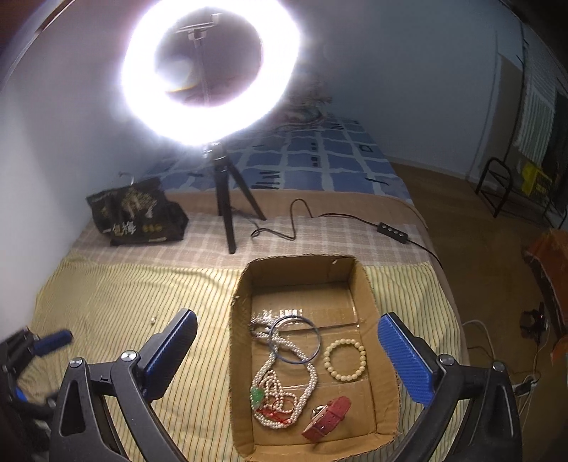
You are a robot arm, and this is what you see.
Along the camera's viewing axis, the point at 353,141 is 36.1 inches out.
Measured point to point, the point at 353,141 and the point at 457,288 are 32.2 inches apart.
From the viewpoint of this photo, the point at 308,320 is 11.7 inches away.
Out of the point at 139,129 and the point at 445,120, closest to the camera is the point at 139,129.
The distance between the lens and the point at 416,332 is 10.9 inches.
The scene depth at the point at 318,143 is 34.2 inches.
